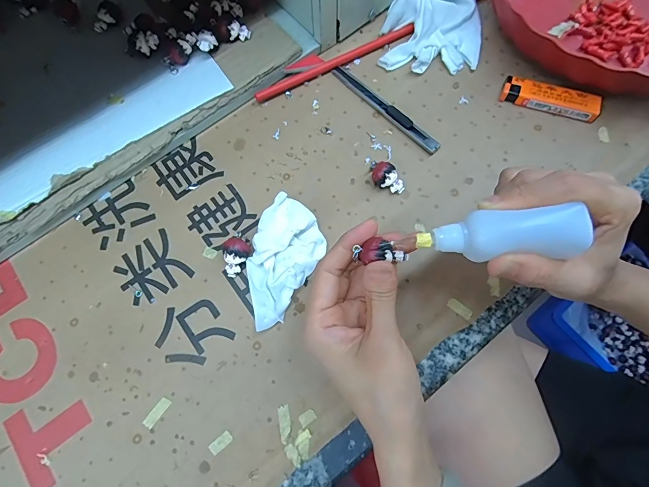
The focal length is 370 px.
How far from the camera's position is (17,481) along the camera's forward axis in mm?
246

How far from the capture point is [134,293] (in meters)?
0.285

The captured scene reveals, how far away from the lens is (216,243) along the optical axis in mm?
297

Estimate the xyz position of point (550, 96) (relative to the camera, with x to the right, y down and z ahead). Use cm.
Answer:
(19.4, -12.6, 31.8)

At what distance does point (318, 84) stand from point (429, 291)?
21.5cm

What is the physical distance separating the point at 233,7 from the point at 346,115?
0.489 ft

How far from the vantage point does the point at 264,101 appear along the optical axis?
33.9 cm

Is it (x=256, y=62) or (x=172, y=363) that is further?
(x=256, y=62)

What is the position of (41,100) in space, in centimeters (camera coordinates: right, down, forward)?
(-24.9, -12.6, 32.6)

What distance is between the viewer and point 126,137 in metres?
0.311

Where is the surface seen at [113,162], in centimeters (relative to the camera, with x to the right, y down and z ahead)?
(-17.4, -6.7, 30.4)

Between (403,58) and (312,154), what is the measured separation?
0.130 metres

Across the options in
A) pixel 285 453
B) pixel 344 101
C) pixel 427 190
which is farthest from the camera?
pixel 344 101

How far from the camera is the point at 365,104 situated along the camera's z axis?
1.108 ft

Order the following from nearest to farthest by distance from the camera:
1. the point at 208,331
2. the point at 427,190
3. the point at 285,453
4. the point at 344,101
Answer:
the point at 285,453, the point at 208,331, the point at 427,190, the point at 344,101

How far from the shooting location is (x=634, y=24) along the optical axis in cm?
34.7

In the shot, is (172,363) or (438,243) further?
(172,363)

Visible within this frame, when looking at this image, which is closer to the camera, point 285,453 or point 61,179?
point 285,453

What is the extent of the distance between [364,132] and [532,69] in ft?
0.558

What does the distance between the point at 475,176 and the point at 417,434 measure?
0.207 metres

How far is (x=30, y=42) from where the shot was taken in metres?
0.346

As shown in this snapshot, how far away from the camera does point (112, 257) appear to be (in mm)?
296

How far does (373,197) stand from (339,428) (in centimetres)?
17.5
